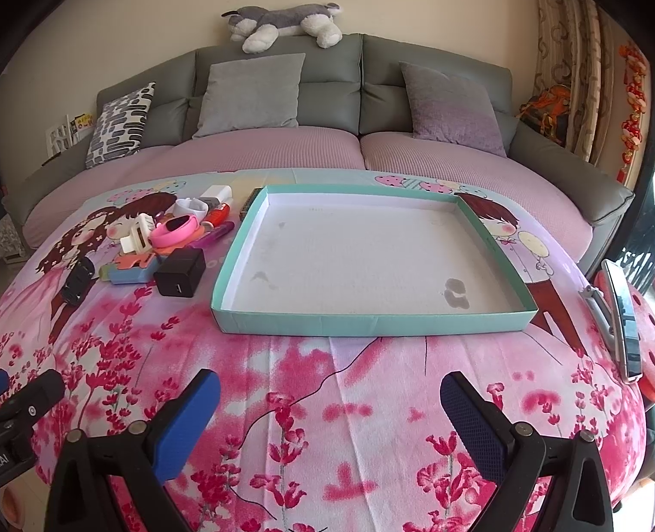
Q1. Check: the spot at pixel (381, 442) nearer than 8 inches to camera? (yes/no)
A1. yes

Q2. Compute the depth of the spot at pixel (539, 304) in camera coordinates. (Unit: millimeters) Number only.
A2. 228

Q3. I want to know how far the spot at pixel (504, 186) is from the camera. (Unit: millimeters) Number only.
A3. 562

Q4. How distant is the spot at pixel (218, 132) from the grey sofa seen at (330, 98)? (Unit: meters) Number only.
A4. 0.464

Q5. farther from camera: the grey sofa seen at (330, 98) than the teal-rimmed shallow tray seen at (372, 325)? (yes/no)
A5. yes

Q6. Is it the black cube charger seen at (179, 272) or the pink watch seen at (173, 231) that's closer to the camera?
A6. black cube charger

